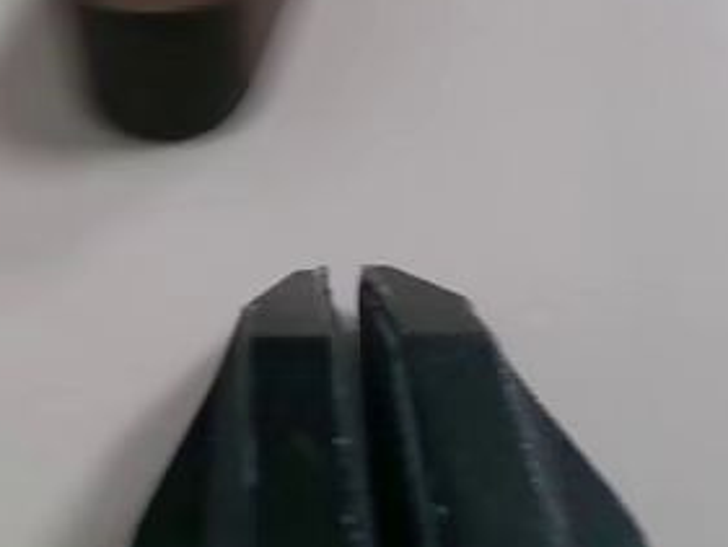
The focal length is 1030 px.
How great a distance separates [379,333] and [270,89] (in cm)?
5.5

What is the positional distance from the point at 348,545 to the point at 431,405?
0.046 feet

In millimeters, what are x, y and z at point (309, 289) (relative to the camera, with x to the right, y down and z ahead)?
(-5, 1, 97)

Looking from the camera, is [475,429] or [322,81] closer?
[475,429]

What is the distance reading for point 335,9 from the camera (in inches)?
5.51

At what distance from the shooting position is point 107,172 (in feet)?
0.390

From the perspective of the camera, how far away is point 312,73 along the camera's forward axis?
5.19 inches

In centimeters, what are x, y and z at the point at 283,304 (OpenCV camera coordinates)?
(-0.7, 0.3, 9.0)

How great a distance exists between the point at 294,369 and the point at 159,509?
0.015 meters

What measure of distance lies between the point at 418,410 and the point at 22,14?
9.1cm

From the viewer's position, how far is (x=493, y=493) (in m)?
0.068

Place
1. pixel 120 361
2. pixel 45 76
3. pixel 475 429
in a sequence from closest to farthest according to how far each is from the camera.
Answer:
pixel 475 429 < pixel 120 361 < pixel 45 76

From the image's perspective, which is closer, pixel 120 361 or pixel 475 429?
pixel 475 429

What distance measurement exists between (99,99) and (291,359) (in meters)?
0.057

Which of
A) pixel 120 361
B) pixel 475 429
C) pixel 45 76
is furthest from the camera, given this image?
pixel 45 76

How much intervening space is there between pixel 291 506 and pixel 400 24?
89 mm

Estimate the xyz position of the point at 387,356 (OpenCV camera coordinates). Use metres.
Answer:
(0.002, 0.006, 0.080)

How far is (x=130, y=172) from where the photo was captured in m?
0.119

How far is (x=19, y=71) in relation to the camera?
0.128 metres

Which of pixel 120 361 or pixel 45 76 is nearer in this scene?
pixel 120 361

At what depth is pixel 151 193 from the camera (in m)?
0.118

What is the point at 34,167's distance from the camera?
11.8cm

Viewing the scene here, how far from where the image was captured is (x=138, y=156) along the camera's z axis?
121 millimetres
